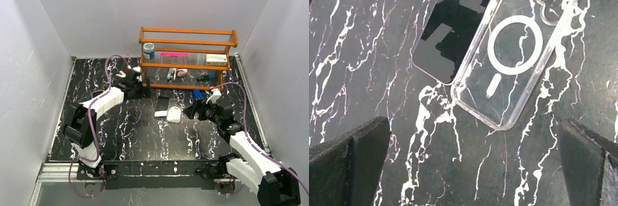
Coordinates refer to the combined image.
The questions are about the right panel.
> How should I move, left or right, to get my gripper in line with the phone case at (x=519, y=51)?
right
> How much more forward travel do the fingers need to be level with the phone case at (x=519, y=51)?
4.8in
